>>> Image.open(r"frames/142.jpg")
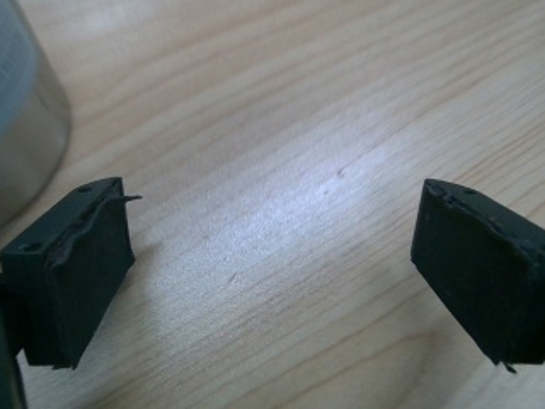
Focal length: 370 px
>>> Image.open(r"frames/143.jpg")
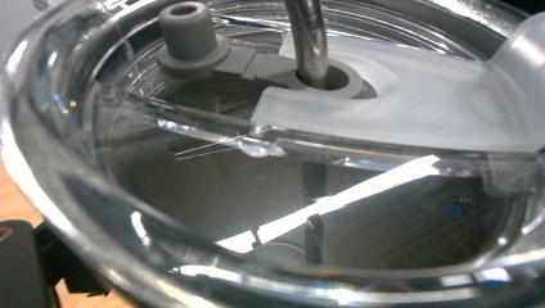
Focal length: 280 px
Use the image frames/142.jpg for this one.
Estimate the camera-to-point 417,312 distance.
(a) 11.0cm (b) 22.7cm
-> (a) 11.0cm
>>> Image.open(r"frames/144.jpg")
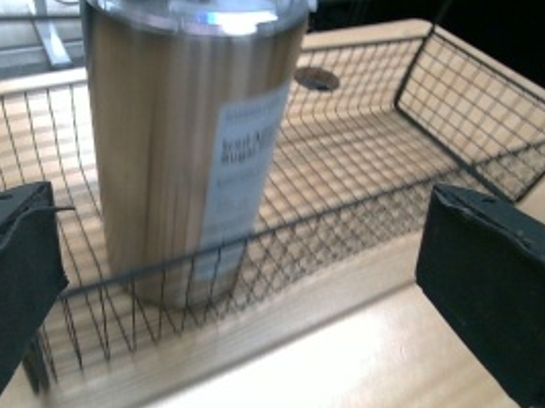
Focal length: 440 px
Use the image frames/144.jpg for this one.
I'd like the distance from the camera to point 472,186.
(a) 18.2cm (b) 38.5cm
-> (b) 38.5cm
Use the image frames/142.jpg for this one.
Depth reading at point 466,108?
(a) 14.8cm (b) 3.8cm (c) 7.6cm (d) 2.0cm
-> (a) 14.8cm
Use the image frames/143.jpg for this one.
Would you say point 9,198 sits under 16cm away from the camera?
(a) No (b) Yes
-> (a) No
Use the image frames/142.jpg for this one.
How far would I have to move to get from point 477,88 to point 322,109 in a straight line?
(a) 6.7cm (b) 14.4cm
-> (a) 6.7cm
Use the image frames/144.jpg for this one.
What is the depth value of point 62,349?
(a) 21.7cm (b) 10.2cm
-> (a) 21.7cm
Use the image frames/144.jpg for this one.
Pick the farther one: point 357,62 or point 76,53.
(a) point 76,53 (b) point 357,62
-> (a) point 76,53
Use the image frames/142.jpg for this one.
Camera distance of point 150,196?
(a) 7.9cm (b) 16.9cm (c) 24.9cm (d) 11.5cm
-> (d) 11.5cm
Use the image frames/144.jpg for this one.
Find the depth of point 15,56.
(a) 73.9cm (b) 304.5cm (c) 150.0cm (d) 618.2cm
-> (c) 150.0cm
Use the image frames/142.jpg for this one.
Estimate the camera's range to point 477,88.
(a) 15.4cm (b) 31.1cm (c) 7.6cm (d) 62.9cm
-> (a) 15.4cm
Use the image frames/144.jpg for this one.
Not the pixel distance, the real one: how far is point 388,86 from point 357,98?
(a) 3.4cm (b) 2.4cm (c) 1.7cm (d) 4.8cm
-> (d) 4.8cm
